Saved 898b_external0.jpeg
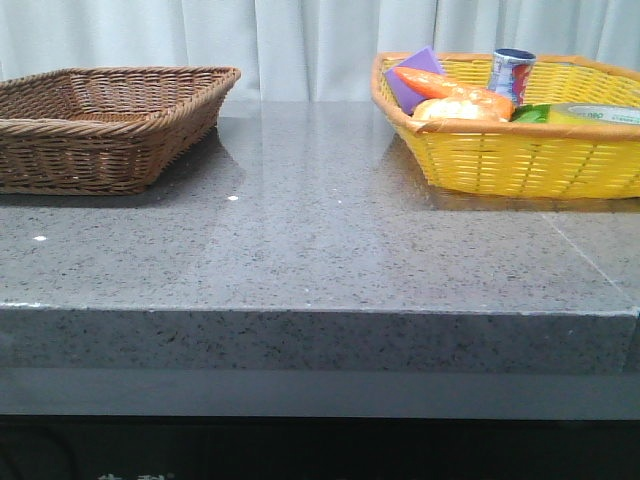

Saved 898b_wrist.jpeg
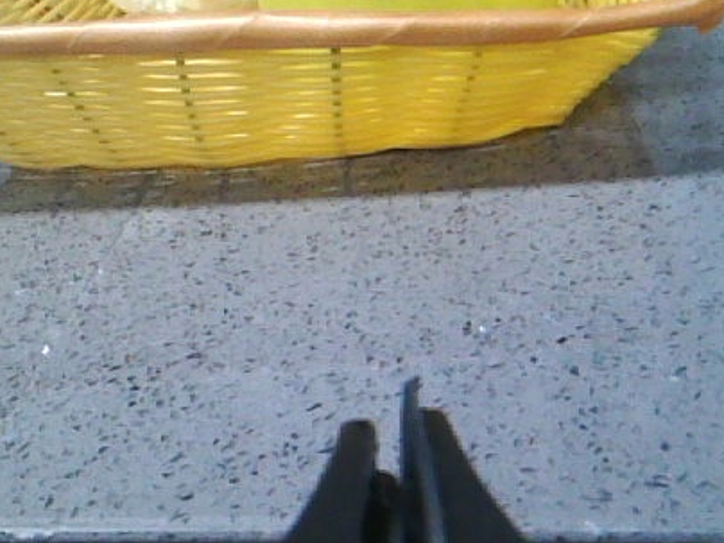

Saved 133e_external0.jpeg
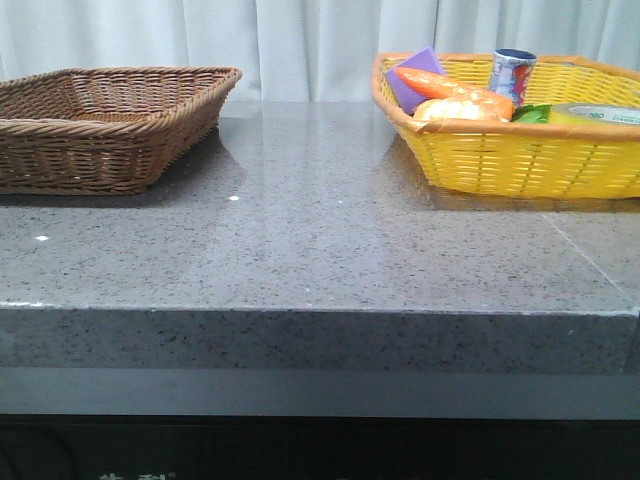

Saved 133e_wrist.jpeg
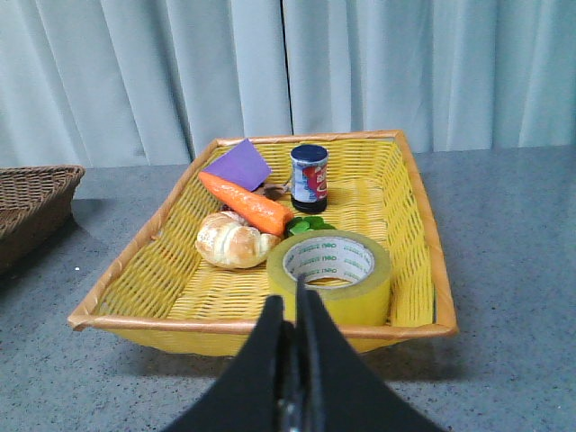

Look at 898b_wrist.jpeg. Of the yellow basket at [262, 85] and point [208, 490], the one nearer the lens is point [208, 490].
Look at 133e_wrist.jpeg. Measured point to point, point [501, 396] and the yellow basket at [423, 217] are 16.1 cm apart.
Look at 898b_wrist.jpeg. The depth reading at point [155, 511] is 19.1 cm.
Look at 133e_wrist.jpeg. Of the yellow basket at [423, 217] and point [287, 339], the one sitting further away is the yellow basket at [423, 217].
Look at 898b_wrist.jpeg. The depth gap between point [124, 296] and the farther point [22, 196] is 5.9 cm.
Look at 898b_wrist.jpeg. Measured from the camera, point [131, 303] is 25.3 cm away.
